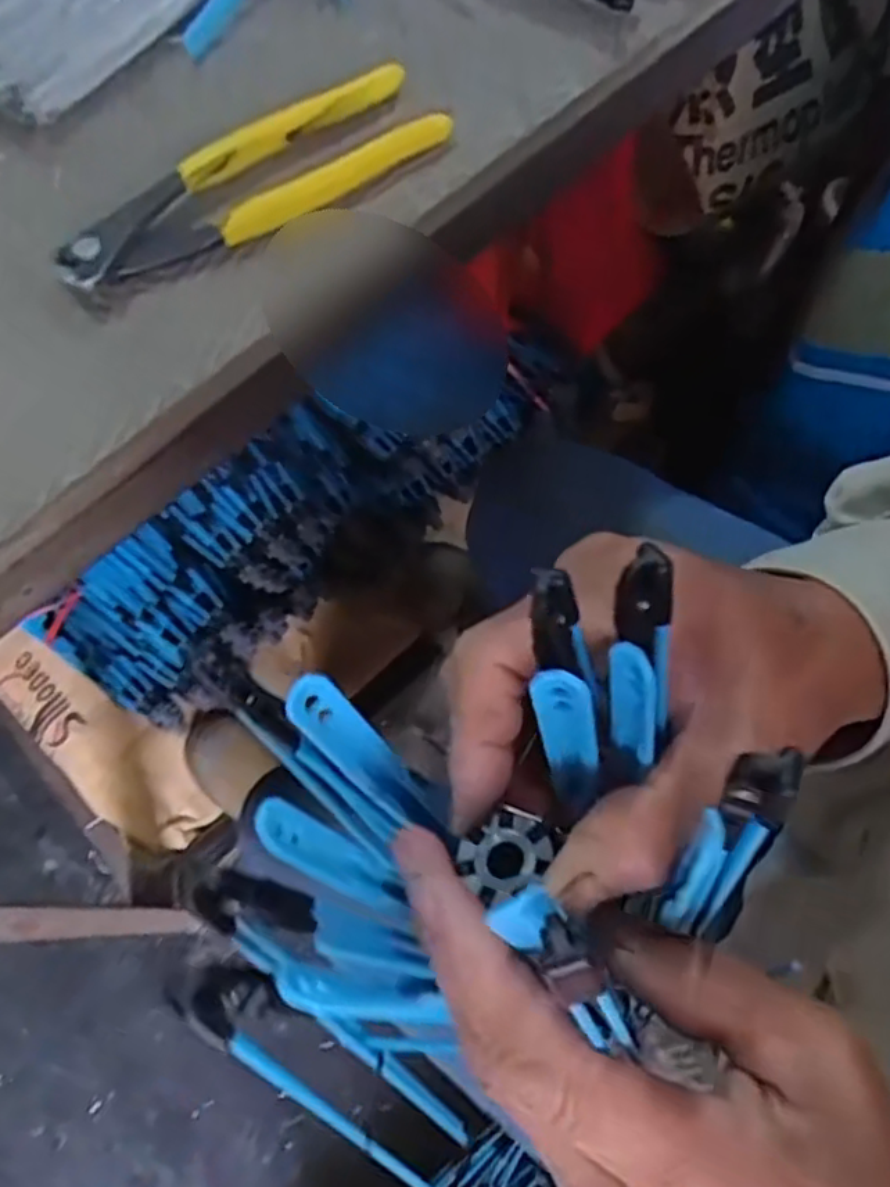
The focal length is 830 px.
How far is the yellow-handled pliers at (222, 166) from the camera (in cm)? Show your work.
Opposite edges: (77, 290), (445, 114)
Real size parallel to the image plane ≈ 16.3 cm
Size in the image = sqrt((445 - 77)^2 + (290 - 114)^2) = 408 px
Distance from the camera = focal length * real size / size in the image = 830 * 16.3 / 408 = 33.2 cm
